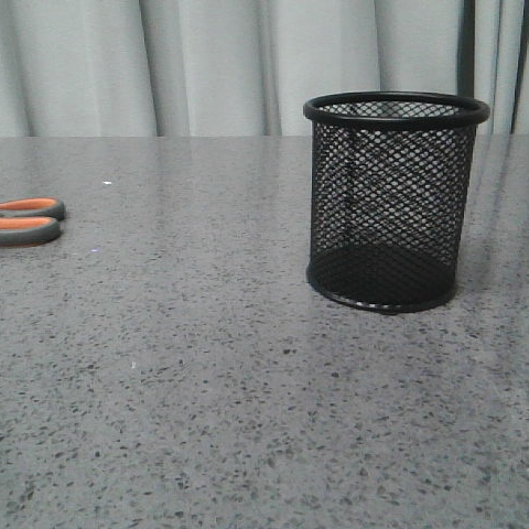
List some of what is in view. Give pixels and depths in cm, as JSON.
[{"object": "black mesh pen cup", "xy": [390, 194], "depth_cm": 24.9}]
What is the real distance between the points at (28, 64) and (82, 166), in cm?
13.9
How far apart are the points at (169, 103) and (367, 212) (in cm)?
51.3
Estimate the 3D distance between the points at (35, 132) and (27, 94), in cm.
4.8
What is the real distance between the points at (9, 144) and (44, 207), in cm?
31.9
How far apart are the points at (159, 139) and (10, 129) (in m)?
0.181
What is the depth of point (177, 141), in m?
0.717
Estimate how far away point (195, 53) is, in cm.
63.4
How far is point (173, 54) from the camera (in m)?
0.678
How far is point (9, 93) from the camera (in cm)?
65.2
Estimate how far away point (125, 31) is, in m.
0.624
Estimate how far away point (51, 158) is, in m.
0.721
